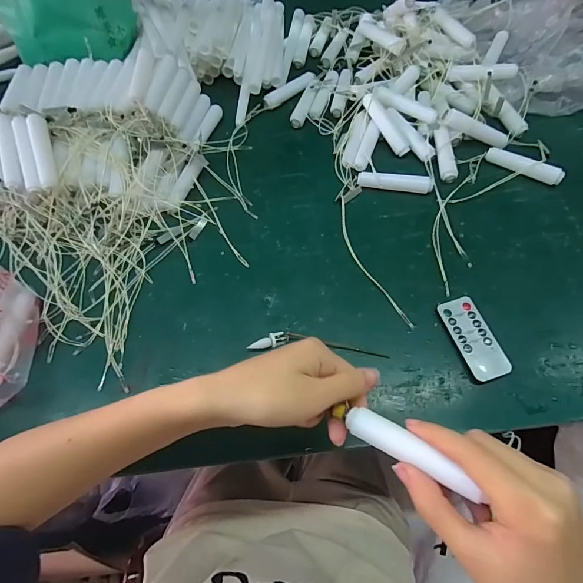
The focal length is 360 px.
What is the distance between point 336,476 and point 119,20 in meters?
0.75

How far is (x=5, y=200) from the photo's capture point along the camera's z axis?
1.415 ft

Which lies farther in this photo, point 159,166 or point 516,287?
point 159,166

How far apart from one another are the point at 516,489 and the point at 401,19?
0.62 meters

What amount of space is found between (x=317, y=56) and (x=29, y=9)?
40.0cm

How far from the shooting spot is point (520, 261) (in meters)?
0.40

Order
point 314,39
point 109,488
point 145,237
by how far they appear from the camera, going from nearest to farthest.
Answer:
point 145,237, point 314,39, point 109,488

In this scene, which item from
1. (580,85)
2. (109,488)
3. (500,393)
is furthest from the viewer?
(109,488)

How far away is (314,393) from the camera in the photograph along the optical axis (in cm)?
24.3

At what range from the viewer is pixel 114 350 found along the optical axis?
371mm

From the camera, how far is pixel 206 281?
406 millimetres

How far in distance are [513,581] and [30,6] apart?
0.74 metres

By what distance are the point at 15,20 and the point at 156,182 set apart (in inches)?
12.70

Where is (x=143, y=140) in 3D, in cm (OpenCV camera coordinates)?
(-17.7, -18.0, 43.3)

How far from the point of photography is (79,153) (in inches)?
17.02

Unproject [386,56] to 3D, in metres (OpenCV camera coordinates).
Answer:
(0.141, -0.349, 0.537)

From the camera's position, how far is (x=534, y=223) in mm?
425

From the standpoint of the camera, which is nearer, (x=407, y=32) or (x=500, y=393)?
(x=500, y=393)

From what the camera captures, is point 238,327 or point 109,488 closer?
point 238,327

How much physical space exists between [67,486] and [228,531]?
33.7cm

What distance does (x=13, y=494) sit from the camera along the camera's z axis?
0.24m

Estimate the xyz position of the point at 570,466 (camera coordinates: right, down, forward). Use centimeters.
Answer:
(43.4, 27.3, 56.4)

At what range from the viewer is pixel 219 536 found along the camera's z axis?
0.49 metres
